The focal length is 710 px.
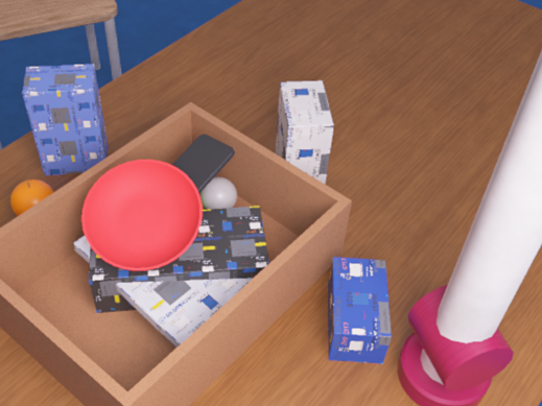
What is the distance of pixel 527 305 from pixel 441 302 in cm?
24.5

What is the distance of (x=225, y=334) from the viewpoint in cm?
83.6

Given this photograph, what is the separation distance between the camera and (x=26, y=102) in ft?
3.309

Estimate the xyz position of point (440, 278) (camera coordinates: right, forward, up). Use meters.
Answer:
(0.243, 1.015, -0.108)

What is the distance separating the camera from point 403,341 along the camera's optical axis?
0.939m

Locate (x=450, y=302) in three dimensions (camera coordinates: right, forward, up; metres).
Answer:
(0.196, 0.771, -0.108)

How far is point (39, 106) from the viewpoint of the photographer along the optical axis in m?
1.017

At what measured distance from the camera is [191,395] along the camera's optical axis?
0.851 metres

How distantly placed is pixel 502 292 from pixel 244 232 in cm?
36.2

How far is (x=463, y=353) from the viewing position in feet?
2.568

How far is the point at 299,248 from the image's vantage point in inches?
34.83

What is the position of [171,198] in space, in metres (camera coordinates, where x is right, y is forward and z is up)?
(-0.132, 0.942, 0.005)

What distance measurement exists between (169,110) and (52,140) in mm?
240

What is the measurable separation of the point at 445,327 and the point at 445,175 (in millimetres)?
417

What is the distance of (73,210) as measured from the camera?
960 mm

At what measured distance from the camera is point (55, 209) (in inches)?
36.60
